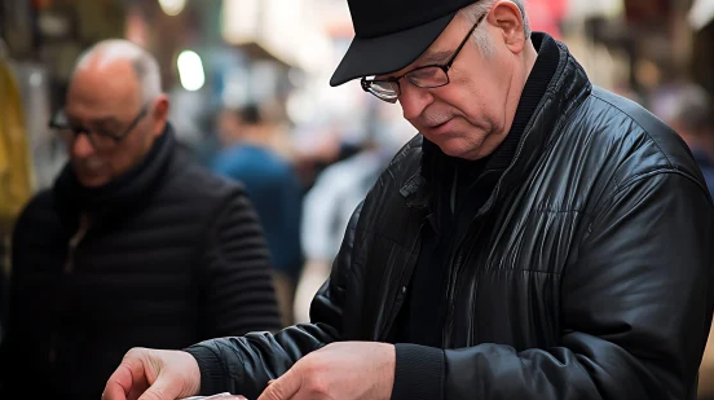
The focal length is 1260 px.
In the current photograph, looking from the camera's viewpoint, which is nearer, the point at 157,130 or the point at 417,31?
the point at 417,31

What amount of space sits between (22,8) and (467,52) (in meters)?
3.85

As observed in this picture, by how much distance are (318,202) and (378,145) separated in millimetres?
6484

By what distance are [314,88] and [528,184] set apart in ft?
66.7

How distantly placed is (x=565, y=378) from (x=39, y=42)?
4325 mm

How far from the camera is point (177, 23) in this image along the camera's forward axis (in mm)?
10396

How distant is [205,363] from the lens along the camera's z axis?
8.83 ft

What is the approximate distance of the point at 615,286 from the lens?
7.57ft

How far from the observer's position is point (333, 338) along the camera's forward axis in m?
2.97

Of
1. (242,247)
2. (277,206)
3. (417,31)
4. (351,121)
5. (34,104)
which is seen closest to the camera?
(417,31)

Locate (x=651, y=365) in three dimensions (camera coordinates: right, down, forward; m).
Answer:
(0.53, 0.30, 2.29)

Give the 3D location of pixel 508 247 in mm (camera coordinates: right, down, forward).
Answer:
(300, 95, 2497)

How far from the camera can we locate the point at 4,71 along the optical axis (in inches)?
215

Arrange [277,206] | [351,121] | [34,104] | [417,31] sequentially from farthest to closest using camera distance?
[351,121] → [277,206] → [34,104] → [417,31]

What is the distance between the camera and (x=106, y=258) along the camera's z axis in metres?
4.14

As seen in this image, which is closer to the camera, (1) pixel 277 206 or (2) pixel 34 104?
(2) pixel 34 104

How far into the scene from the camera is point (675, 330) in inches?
90.1

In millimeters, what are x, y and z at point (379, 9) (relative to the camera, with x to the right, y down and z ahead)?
(45, -378, 2507)

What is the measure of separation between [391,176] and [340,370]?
844 mm

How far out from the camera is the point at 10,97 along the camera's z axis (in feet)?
18.0

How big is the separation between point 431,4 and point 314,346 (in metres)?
0.88

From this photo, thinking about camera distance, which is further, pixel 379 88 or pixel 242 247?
pixel 242 247

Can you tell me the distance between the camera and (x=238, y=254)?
411 cm
